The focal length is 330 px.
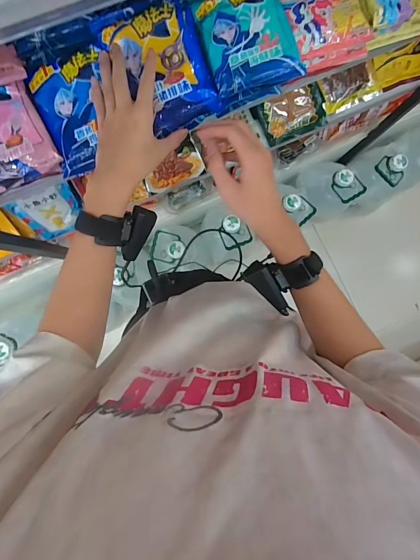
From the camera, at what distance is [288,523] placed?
18.3cm

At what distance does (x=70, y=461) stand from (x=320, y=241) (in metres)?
1.535

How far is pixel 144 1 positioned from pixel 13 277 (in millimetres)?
970

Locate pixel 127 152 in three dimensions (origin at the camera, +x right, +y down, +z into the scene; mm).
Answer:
(-97, -151, 370)

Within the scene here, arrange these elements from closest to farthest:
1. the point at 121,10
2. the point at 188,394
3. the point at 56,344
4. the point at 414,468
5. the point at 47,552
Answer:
the point at 47,552 < the point at 414,468 < the point at 188,394 < the point at 56,344 < the point at 121,10

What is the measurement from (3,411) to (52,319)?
11.2 centimetres

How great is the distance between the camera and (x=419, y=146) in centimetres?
126.0

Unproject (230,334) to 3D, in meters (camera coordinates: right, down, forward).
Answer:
(0.026, 0.063, 0.405)

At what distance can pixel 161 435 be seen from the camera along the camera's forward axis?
23.8cm

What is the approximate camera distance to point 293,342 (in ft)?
1.486

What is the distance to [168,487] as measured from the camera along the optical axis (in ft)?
0.678

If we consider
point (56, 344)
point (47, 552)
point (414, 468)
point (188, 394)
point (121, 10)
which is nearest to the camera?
point (47, 552)

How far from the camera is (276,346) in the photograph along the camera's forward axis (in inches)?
14.66

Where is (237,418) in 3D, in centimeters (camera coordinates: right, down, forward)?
(2.0, 9.7, 24.9)

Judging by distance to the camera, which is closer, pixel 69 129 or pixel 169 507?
pixel 169 507

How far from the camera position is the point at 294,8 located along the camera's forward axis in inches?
16.76

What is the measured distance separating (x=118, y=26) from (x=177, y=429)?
49.2 centimetres

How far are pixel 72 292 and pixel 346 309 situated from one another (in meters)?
0.334

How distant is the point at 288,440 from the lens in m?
0.229

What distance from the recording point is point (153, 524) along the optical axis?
0.191 meters

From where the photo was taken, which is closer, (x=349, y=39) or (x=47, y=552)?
(x=47, y=552)

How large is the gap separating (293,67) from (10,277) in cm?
107.3
